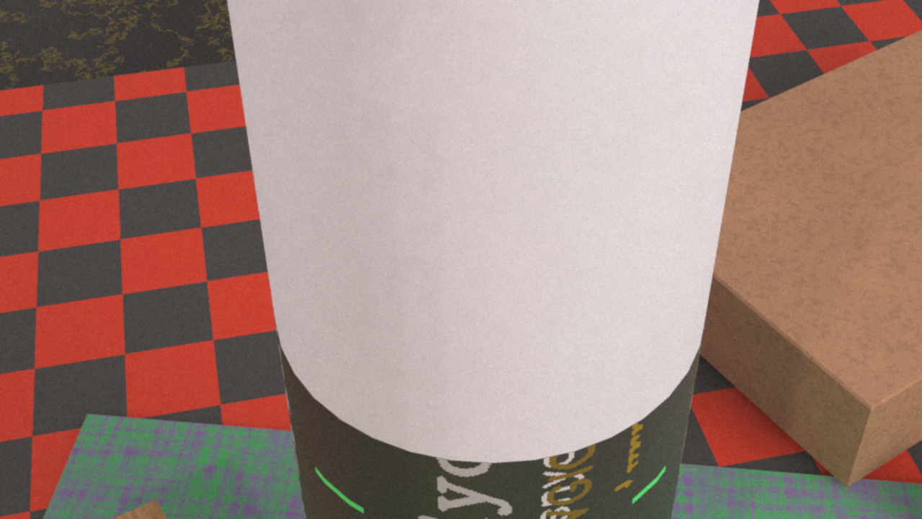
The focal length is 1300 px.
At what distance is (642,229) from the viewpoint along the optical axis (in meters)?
0.206

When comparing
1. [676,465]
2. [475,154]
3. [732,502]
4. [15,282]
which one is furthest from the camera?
[15,282]

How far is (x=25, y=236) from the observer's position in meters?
0.519

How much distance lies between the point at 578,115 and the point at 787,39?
0.464m

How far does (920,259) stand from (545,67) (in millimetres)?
300

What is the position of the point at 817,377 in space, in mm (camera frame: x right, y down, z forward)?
(113, 37, 411)

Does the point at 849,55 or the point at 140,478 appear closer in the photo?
the point at 140,478

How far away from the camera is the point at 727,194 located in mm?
468

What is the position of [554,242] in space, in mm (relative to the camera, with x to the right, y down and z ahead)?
(14, -3, 200)

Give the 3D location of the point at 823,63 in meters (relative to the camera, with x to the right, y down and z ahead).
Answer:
(0.169, -0.091, 0.603)

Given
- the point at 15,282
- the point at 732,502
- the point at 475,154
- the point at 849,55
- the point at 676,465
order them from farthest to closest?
1. the point at 849,55
2. the point at 15,282
3. the point at 732,502
4. the point at 676,465
5. the point at 475,154

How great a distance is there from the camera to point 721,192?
0.736 feet

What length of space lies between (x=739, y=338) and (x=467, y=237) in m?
0.260

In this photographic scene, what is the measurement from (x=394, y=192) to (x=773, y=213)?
29.2 cm

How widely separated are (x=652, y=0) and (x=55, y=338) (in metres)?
0.348

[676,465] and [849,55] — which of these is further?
[849,55]

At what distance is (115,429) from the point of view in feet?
1.450

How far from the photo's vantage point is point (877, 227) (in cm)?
45.5

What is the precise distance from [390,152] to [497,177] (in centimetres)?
1.6

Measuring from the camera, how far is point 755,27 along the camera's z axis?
626mm

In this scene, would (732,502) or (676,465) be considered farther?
(732,502)

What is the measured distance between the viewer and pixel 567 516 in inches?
9.84

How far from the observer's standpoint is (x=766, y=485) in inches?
16.63
